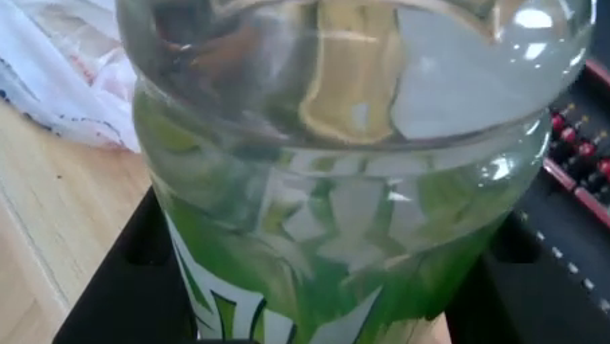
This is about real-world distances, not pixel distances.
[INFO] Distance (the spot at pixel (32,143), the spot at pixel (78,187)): 6.0 cm
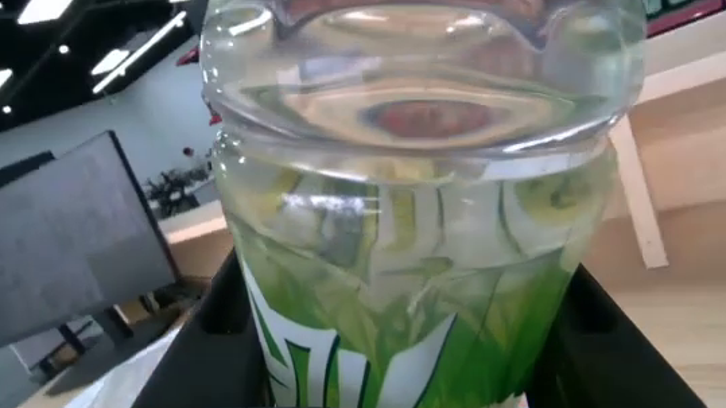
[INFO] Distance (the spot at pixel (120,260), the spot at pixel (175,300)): 22.8 cm
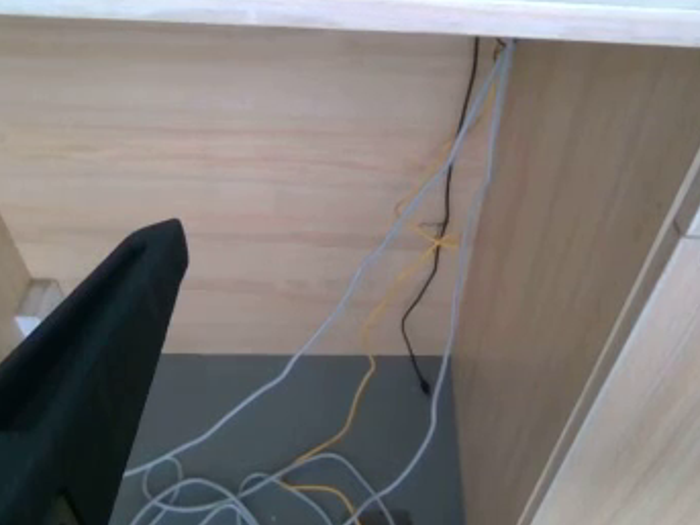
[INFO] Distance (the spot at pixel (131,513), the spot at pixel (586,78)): 99.6 cm
